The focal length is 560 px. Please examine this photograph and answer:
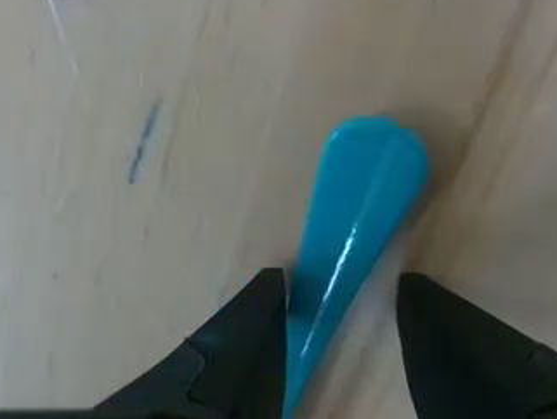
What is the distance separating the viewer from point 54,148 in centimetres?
10.7

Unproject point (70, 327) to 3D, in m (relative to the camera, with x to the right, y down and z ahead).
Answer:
(-0.046, 0.026, 0.125)

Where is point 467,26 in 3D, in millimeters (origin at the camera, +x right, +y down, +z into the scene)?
(30, -29, 86)

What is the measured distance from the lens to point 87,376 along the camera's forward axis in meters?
0.131

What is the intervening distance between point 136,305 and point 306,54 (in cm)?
6.4

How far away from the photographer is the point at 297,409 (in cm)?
12.5

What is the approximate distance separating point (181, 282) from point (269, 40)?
5.2 centimetres

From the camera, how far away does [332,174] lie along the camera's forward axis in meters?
0.098

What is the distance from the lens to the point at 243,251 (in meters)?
0.110

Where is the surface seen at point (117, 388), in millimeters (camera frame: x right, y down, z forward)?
(-37, 41, 131)

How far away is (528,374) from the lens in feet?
0.214

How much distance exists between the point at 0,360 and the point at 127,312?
3.7cm

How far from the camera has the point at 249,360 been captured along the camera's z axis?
0.228ft

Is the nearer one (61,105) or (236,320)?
(236,320)

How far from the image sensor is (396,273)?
0.107 meters

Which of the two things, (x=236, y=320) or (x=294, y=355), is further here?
(x=294, y=355)

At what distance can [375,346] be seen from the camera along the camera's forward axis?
0.376 ft

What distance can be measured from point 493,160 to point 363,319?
0.040m

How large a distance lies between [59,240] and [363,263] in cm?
6.2
